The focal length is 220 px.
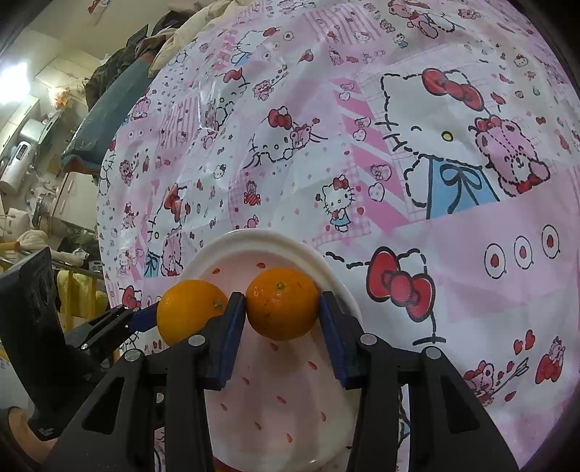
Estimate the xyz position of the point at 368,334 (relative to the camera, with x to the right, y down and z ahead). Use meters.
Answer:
(0.035, 0.037, 0.079)

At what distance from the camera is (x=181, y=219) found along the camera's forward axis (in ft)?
0.80

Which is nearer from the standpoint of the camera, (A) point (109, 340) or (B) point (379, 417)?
(B) point (379, 417)

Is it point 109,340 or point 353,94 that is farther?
point 353,94

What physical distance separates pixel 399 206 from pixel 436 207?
24 mm

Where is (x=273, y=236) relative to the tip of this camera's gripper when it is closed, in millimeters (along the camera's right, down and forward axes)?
(-7, -40, 23)

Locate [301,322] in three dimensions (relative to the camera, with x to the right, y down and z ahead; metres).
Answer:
(0.010, 0.042, 0.112)

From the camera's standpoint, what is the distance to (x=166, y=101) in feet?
1.16

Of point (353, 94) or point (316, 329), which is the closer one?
point (316, 329)

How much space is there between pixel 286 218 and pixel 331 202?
0.04 metres

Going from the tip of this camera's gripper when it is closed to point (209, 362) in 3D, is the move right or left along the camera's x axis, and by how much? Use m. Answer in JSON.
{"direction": "left", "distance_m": 0.027}

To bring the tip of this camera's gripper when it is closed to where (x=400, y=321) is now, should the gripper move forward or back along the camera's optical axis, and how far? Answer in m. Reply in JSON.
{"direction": "back", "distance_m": 0.027}

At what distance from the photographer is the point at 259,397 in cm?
14.8

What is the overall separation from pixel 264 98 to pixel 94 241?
2324 millimetres

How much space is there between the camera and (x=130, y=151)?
1.133ft

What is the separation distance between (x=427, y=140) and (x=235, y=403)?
25.5cm

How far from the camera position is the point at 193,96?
0.32 meters

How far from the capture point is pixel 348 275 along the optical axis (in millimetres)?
132

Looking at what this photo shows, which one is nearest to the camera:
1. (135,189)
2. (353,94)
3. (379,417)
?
(379,417)

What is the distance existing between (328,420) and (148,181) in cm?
40.6

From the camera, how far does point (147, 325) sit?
0.16m

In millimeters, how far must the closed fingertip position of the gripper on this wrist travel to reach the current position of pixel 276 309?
20

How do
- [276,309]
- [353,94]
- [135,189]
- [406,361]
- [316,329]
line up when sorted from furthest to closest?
1. [135,189]
2. [353,94]
3. [316,329]
4. [276,309]
5. [406,361]

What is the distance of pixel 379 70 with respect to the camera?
0.15m

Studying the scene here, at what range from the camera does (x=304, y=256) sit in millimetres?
137

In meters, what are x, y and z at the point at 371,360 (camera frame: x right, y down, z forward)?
(0.031, 0.041, 0.065)

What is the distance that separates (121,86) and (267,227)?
0.63 m
